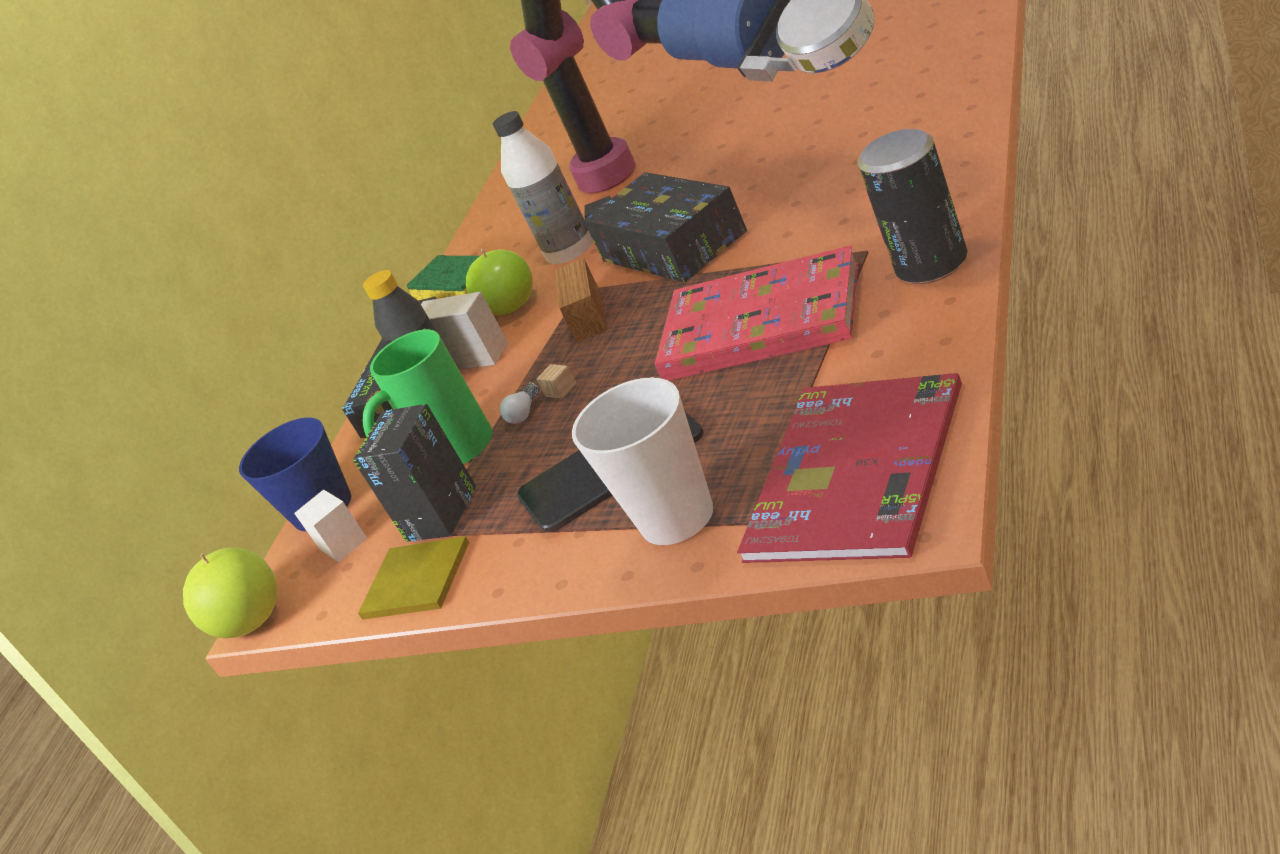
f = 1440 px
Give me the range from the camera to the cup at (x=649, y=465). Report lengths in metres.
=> About 1.1 meters.
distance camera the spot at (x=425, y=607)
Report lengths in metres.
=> About 1.2 meters.
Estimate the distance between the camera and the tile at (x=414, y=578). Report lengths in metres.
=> About 1.2 meters.
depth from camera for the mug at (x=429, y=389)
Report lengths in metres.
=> About 1.3 meters.
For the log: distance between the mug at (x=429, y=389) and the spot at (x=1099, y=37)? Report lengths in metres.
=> About 2.8 meters.
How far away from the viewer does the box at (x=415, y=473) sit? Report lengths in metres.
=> About 1.2 meters.
